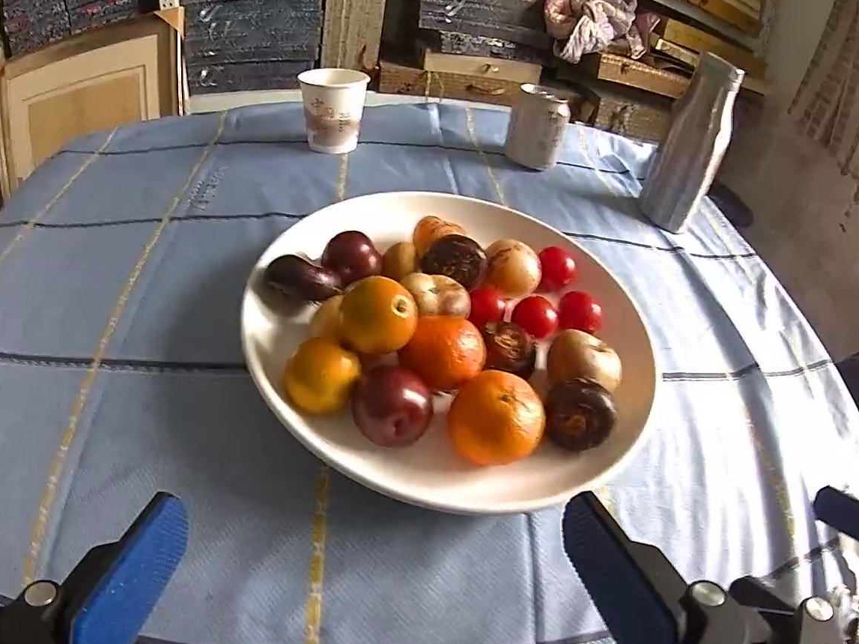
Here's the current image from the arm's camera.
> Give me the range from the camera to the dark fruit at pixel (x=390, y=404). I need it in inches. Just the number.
8.3
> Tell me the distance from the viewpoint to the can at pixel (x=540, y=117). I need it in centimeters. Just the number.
41.7
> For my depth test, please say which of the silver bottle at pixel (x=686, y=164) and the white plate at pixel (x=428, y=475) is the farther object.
silver bottle
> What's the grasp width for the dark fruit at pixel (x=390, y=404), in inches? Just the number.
1.5
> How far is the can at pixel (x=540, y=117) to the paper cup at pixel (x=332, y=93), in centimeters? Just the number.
22.0
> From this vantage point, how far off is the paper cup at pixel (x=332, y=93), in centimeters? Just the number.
39.7
